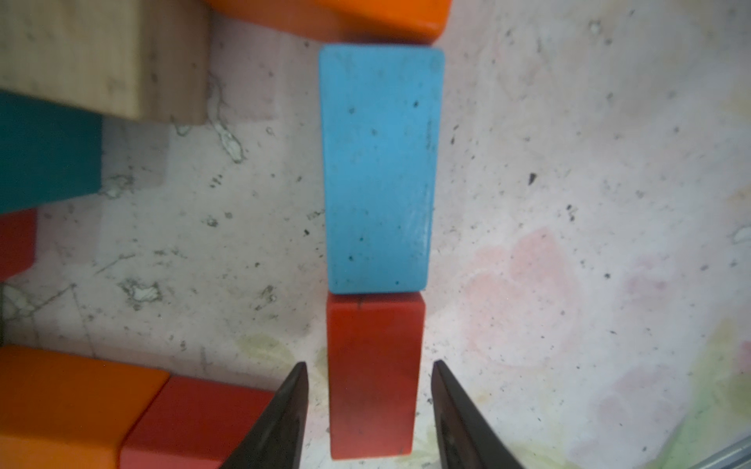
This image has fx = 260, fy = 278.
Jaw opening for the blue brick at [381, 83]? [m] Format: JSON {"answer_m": 0.027}
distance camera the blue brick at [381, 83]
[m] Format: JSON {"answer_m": 0.059}
